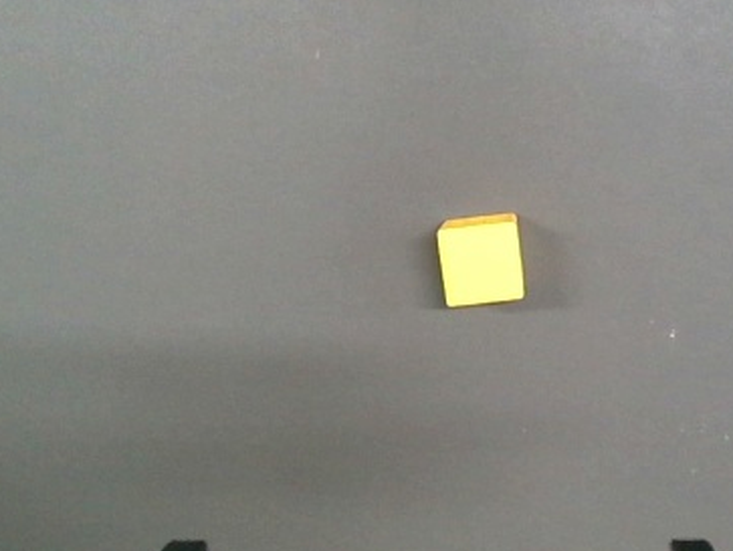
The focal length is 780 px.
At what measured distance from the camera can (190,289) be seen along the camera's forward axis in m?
0.584

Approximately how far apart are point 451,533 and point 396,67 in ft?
1.123

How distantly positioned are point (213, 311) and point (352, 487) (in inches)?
6.53

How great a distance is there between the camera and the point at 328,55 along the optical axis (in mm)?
535

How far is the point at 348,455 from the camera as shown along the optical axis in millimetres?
587

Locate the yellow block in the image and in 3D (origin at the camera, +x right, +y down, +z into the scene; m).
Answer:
(483, 261), at (0.075, -0.009, 0.493)

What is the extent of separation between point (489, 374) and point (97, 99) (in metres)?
0.333

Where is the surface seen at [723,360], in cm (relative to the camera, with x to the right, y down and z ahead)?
(25.2, 6.0, 52.3)

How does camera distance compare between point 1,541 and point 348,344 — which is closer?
point 348,344

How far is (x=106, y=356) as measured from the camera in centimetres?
60.6

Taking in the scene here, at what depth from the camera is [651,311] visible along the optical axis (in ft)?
1.727

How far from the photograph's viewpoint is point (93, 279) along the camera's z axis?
596mm

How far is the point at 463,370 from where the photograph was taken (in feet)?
1.833

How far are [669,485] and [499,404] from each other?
140 mm

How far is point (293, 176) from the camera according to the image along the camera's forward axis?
0.554 metres

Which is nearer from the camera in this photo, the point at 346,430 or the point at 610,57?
the point at 610,57

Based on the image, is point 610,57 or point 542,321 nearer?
point 610,57

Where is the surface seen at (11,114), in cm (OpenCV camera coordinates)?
(-24.5, -11.2, 58.3)
